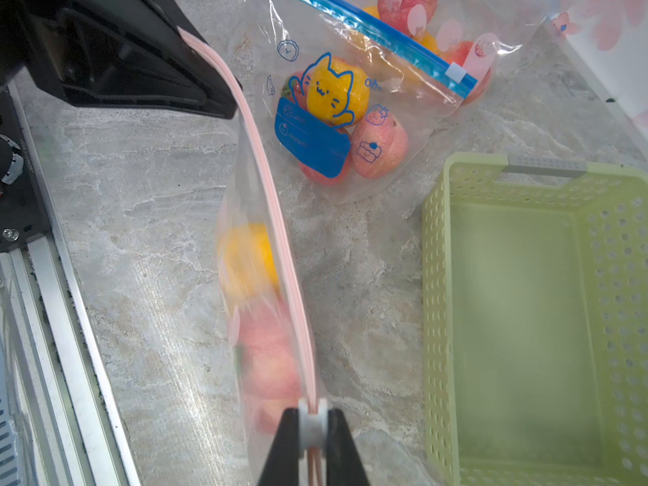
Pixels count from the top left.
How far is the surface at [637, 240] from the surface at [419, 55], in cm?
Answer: Around 29.0 cm
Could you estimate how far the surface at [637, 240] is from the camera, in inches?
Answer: Around 12.7 in
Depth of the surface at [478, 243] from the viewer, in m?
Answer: Around 0.381 m
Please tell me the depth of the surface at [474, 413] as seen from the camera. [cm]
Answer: Around 33.3 cm
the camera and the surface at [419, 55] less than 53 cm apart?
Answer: Yes
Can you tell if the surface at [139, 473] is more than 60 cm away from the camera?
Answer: No
